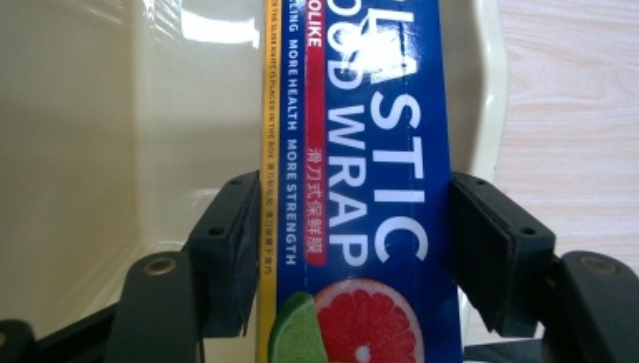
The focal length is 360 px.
Looking through the camera, the blue plastic wrap box at pixel (356, 177) is about 9.2 cm away.
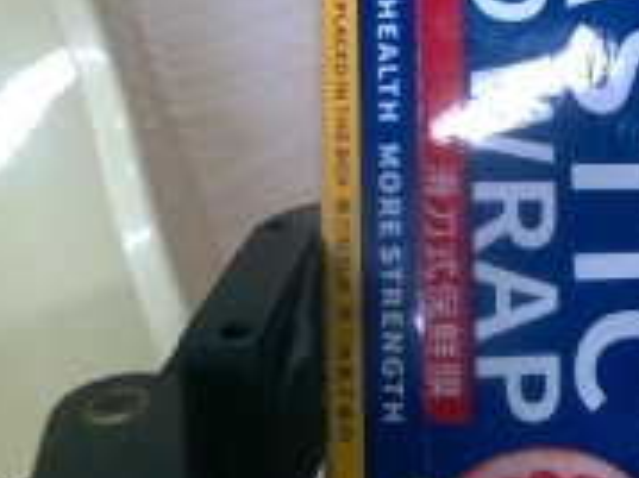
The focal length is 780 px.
Looking through the camera, point (358, 369) is about 8.8 cm away.
